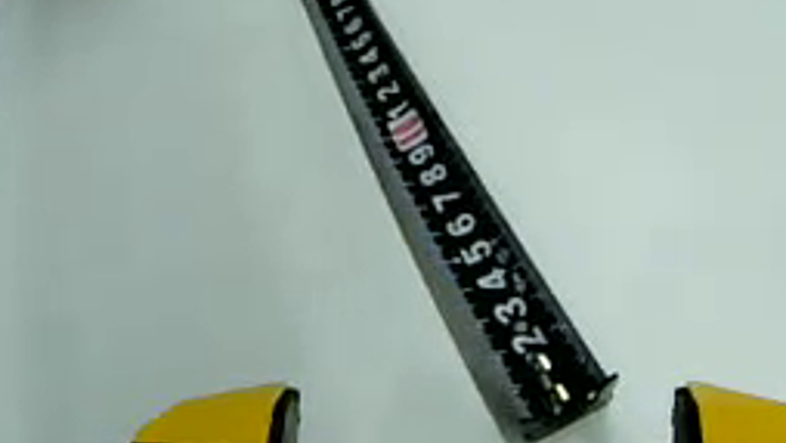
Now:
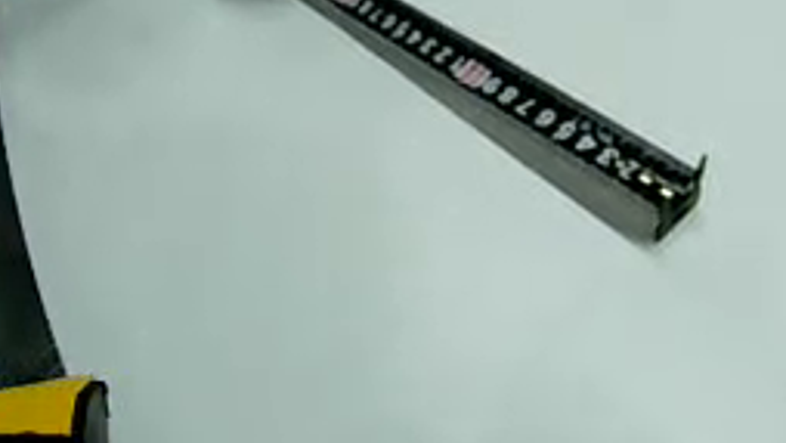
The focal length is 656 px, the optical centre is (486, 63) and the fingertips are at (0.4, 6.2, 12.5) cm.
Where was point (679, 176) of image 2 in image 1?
[585, 375]
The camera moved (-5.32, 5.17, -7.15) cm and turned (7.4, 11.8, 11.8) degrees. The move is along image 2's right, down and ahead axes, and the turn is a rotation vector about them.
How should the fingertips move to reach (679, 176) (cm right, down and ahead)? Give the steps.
Match in image 1: (585, 375)
Lens distortion: large, but it has little effect on this depth
Without the rotation = (585, 375) rotated by (-7.4, -11.8, -11.8) degrees = (526, 463)
Shift in y = 463 − 176 = 287 px
Pixels from centre = 463 − 63 = 400 px
Depth = (focal length × move down − pixels from centre × move ahead) ÷ shift = (656 × 5.17 − 400 × (-7.15)) ÷ 287 = (3391.52 − (-2860)) ÷ 287 = 6251.52 ÷ 287 = 21.8 cm
Right of the camera ≈ 6.7 cm
Down from the camera ≈ 3.9 cm
From the fingertips = (right, down, depth) − fingertips = (6.7, 3.9, 21.8) − (0.4, 6.2, 12.5) = (6.3, -2.3, 9.3) cm
Is that point where the fingertips would close? no
